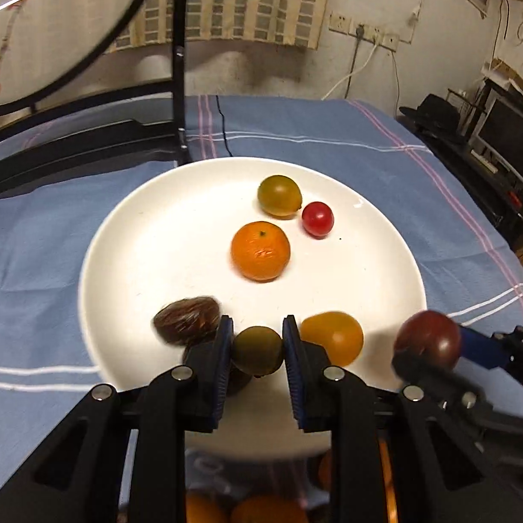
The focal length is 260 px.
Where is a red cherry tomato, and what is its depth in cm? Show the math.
Pixel: (318, 218)
Edges: (317, 201), (317, 238)
Apparent span = 238 - 201 = 37 px
Physical span ≈ 3.2 cm
Distance from the camera = focal length * physical span / apparent span = 260 * 3.2 / 37 = 22.5 cm
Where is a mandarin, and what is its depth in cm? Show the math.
Pixel: (260, 251)
Edges: (260, 221), (260, 282)
Apparent span = 282 - 221 = 61 px
Physical span ≈ 4.4 cm
Distance from the camera = focal length * physical span / apparent span = 260 * 4.4 / 61 = 18.8 cm
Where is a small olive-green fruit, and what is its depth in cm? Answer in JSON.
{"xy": [258, 349], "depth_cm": 11.1}
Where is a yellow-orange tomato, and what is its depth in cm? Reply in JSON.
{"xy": [333, 336], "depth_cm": 14.2}
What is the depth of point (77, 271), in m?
0.190
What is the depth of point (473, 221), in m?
0.285
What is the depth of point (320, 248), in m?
0.228
